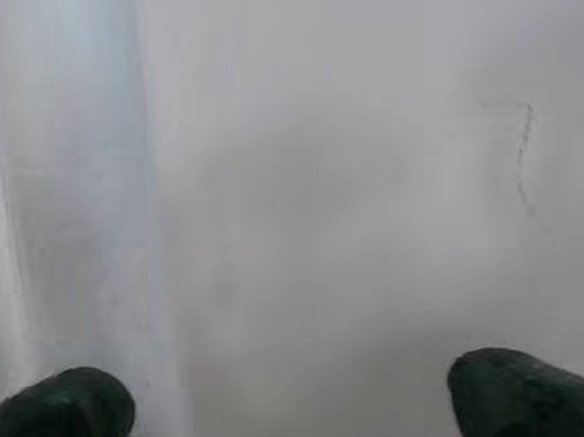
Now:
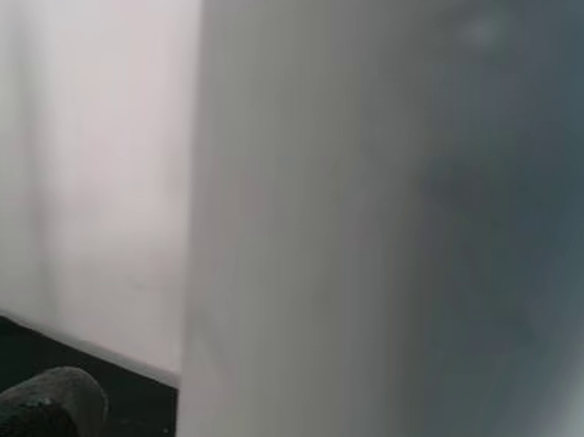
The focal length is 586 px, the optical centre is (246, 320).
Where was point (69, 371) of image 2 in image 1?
on the gripper
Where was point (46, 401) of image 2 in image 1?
on the gripper
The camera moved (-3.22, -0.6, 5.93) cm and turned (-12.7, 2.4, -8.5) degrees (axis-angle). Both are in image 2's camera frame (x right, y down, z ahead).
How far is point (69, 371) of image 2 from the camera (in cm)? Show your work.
Same point in image 1: it moves with the camera, so can't triangulate
Estimated depth ≈ 9.7 cm
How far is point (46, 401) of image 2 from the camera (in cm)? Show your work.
Same point in image 1: it moves with the camera, so can't triangulate
Estimated depth ≈ 8.1 cm
